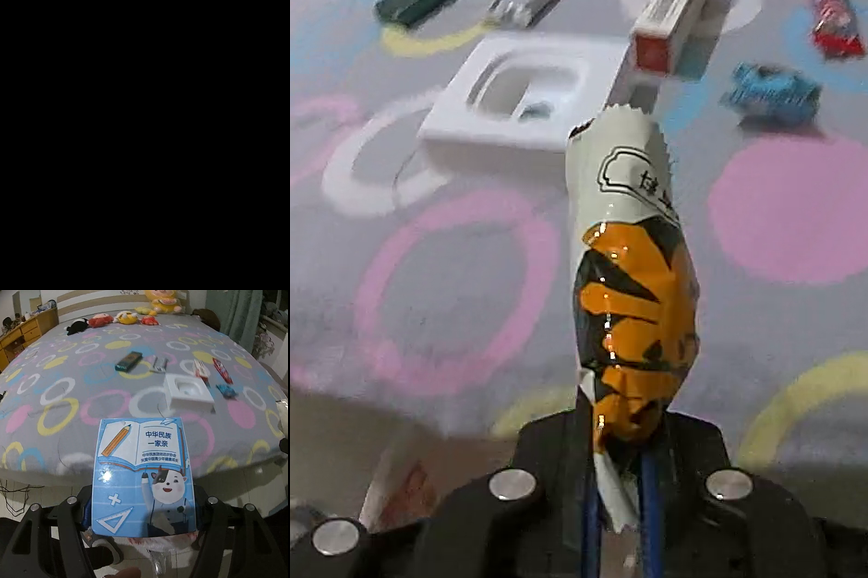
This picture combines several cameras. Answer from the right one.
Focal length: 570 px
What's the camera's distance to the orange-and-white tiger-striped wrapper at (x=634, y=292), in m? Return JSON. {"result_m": 0.088}
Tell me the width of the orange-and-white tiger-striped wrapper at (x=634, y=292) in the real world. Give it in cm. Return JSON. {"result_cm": 2.0}
